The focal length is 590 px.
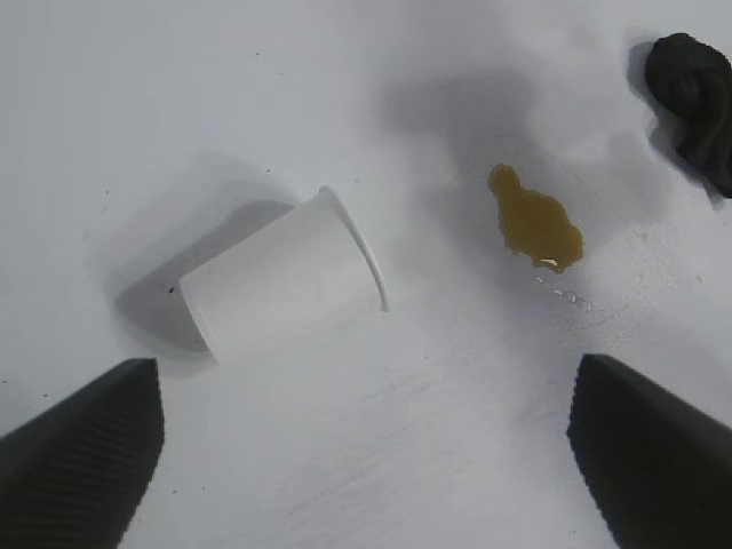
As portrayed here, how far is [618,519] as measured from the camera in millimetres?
106

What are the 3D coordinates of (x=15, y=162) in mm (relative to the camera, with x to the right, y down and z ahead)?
(-165, -44, 274)

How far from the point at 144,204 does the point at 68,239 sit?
0.124ft

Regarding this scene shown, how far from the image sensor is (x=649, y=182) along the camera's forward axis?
1.283 feet

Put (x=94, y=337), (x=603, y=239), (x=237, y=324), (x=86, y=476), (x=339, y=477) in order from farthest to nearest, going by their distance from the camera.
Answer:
1. (x=603, y=239)
2. (x=339, y=477)
3. (x=94, y=337)
4. (x=237, y=324)
5. (x=86, y=476)

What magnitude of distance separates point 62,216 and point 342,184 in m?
0.14

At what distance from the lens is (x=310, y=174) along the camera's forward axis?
32.1 cm

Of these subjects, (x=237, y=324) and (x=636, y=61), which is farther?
(x=636, y=61)

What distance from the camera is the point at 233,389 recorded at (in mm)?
296

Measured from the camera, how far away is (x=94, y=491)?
3.78 inches

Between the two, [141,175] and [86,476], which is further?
[141,175]

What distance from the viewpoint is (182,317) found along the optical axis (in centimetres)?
29.1

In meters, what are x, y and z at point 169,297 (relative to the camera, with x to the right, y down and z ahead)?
(-0.100, 0.019, 0.291)

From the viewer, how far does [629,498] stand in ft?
0.34

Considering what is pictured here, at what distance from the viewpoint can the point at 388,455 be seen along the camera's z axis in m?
0.32

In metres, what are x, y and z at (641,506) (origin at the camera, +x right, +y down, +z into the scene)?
(0.044, 0.041, 0.099)

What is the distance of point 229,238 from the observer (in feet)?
0.99

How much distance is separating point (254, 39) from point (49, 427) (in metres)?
0.27

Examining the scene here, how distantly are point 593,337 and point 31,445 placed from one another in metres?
0.34

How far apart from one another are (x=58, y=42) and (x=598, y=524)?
0.40 metres

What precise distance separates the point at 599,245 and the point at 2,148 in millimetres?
334

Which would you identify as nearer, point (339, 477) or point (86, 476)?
point (86, 476)

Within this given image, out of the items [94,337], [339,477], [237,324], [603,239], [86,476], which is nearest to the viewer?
[86,476]
